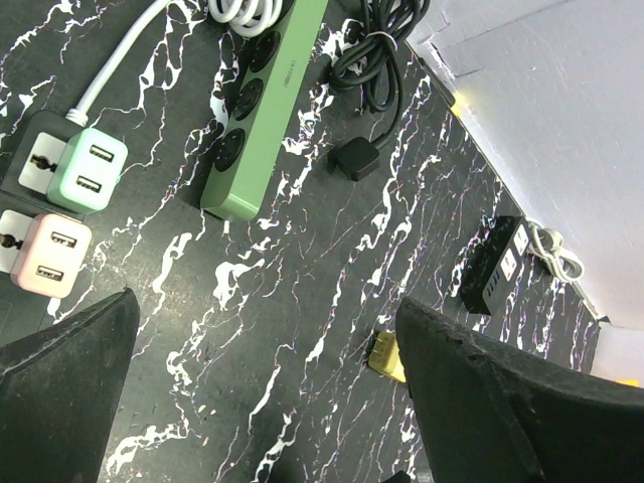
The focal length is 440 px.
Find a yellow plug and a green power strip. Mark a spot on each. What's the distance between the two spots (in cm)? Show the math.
Yellow plug: at (385, 362), depth ≈ 45.2 cm
Green power strip: at (231, 200), depth ≈ 31.3 cm
Difference in the image plane ≈ 21.3 cm
Depth difference = 45.2 - 31.3 = 13.9 cm
Total distance = √(difference in the image plane² + depth difference²) = √(21.3² + 13.9²) = 25.4 cm
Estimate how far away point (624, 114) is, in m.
0.49
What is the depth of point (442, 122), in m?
0.54
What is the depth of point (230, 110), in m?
0.36
